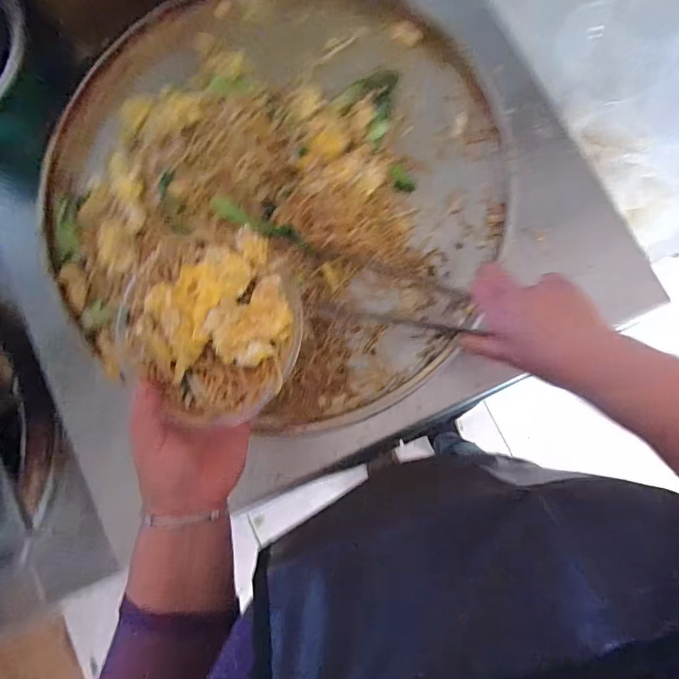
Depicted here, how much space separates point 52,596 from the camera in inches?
27.71

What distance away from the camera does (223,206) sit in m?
0.519

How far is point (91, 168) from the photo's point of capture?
559mm

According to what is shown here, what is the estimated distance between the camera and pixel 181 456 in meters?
0.340

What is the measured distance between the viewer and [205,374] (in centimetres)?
31.7

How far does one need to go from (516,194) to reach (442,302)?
0.486ft

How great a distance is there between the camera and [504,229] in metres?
0.501

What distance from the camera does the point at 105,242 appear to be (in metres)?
0.499

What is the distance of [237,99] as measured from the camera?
524 millimetres

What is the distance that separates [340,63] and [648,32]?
1.468 feet

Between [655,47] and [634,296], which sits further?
[655,47]

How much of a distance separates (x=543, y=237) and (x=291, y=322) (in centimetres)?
38.0

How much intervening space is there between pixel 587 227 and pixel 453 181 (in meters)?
0.179

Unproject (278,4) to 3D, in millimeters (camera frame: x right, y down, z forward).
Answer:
(-78, -431, 565)

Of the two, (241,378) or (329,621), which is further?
(241,378)

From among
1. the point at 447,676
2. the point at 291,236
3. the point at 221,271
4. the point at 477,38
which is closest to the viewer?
the point at 447,676

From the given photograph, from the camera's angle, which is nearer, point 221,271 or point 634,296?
point 221,271

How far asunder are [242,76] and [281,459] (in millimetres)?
565

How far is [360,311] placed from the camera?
0.523 m

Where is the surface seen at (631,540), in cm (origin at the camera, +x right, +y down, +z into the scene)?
(12.8, 8.8, 18.9)

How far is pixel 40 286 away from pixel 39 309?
0.033 m

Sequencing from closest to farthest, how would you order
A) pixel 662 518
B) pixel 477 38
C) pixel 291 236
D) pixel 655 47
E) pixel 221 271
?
1. pixel 662 518
2. pixel 221 271
3. pixel 291 236
4. pixel 477 38
5. pixel 655 47

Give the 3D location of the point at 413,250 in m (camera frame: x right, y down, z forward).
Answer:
(0.088, -0.106, 0.519)
